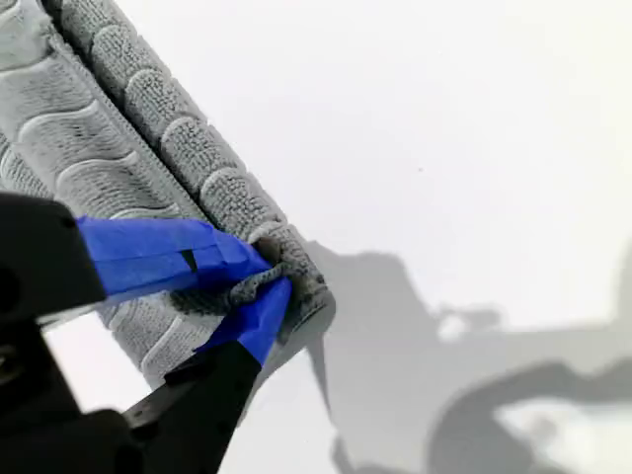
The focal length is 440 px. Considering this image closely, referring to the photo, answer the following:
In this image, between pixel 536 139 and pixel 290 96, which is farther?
pixel 290 96

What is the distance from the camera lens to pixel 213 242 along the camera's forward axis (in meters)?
0.11

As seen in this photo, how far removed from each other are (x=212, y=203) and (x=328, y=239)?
41 millimetres

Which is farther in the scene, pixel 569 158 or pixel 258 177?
pixel 258 177

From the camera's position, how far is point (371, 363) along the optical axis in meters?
0.15

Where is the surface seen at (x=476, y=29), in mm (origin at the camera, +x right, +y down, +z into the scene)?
(40, -52, 113)

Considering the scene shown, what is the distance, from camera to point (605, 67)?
0.10 m

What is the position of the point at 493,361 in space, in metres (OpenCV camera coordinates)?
(0.049, 0.036, 0.127)

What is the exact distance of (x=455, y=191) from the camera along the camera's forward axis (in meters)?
0.12

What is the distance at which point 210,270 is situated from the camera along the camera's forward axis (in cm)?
10.8

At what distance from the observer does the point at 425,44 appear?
12.2cm

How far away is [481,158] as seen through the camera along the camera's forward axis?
0.12 meters

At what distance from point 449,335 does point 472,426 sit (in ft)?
0.09

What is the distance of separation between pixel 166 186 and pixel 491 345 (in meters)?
0.11

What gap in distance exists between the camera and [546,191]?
110 millimetres

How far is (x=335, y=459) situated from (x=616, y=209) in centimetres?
12.9

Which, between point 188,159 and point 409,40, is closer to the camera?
point 409,40

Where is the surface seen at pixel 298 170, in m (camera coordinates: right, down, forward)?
(-0.007, -0.023, 0.155)

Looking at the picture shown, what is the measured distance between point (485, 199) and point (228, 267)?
0.07 m

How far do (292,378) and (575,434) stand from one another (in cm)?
9.7

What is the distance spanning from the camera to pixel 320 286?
152mm
